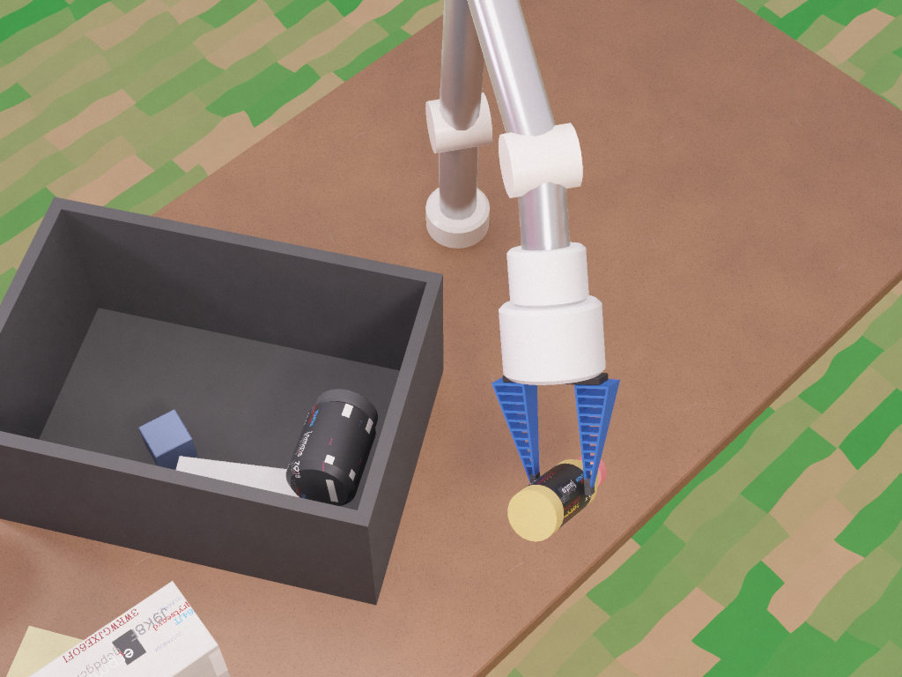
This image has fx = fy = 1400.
Q1. Let me know the depth of the bottle at pixel (551, 500). Measure in cm. Round it.
A1. Depth: 111 cm.

Q2. What depth does the camera see the block at pixel (167, 440) at (cm)? Round it.
A2. 133 cm, roughly.

Q3. Distance of the jar at pixel (333, 448) from the lens (cm)? Round it.
A3. I'd estimate 124 cm.

